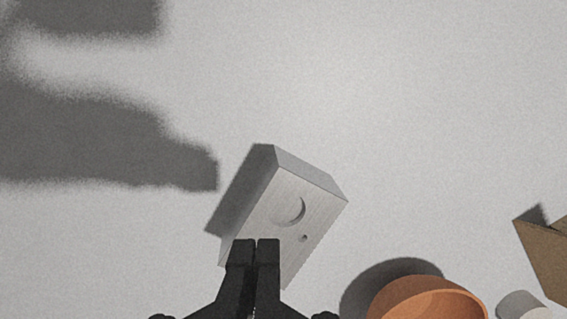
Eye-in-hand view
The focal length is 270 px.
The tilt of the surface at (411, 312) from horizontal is 2°.
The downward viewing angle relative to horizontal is 69°.
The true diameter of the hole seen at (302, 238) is 0.3 in.
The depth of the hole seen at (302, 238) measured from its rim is 0.2 in.
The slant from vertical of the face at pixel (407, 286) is 20°.
